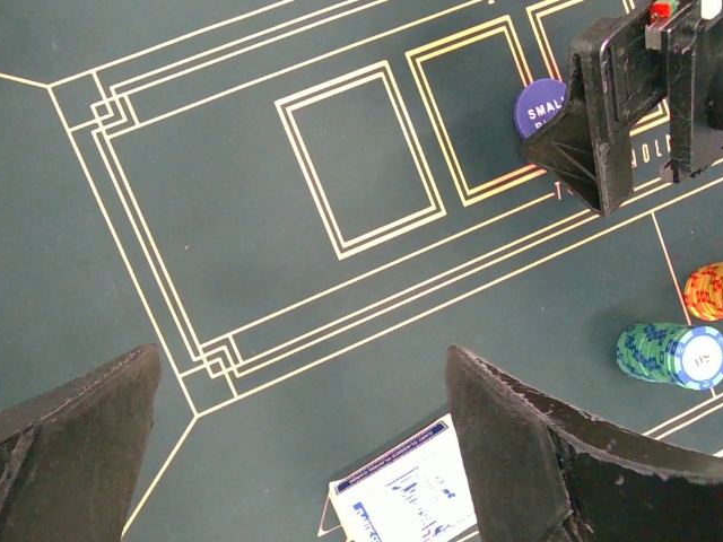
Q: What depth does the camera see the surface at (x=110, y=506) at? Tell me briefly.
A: Maybe 10.7 centimeters.
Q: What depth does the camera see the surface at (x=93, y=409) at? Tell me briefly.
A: Maybe 9.8 centimeters.
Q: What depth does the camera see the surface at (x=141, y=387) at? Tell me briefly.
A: Maybe 12.7 centimeters.
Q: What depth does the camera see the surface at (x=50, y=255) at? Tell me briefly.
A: Maybe 27.7 centimeters.
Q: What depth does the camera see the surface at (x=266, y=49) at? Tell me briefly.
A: Maybe 30.0 centimeters.
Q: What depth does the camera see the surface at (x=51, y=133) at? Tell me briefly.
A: Maybe 27.5 centimeters.
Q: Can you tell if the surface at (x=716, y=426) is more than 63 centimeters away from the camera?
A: No
